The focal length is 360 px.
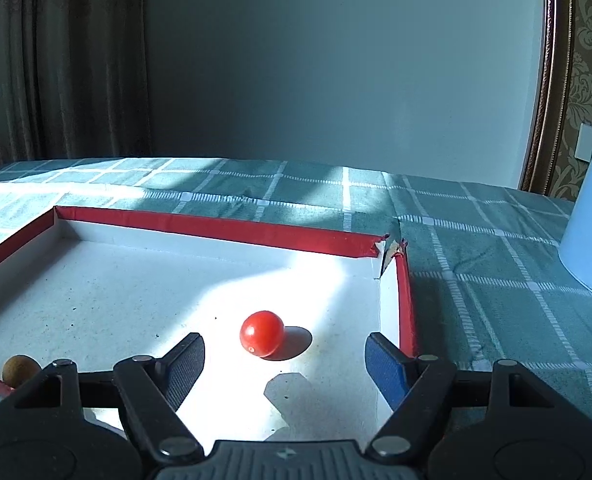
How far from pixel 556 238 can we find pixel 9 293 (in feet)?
1.936

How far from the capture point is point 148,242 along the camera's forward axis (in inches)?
11.67

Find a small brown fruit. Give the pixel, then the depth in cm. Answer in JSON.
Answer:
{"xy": [20, 369], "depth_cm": 14.4}

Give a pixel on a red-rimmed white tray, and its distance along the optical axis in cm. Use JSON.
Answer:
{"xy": [212, 228], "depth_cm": 28.7}

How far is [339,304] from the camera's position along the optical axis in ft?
0.818

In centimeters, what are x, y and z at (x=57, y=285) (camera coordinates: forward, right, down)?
(24.6, -19.2, 3.5)

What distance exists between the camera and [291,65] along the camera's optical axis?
0.960 meters

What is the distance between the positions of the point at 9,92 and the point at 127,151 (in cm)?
54.9

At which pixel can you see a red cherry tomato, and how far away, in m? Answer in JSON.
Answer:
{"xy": [261, 333], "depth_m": 0.198}

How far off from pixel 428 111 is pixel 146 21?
0.983 m

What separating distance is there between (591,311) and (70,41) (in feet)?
4.176

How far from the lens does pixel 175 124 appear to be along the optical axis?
1173mm

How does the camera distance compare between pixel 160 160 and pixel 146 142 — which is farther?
pixel 146 142

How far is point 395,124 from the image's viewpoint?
0.930 metres

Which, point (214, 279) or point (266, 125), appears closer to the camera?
point (214, 279)

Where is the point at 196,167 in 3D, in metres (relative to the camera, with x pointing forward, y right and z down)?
(0.509, -0.143, -0.107)

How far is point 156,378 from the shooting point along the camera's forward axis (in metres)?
0.090

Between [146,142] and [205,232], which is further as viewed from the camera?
[146,142]

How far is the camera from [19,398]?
0.196ft

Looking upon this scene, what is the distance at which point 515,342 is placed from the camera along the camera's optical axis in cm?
21.8
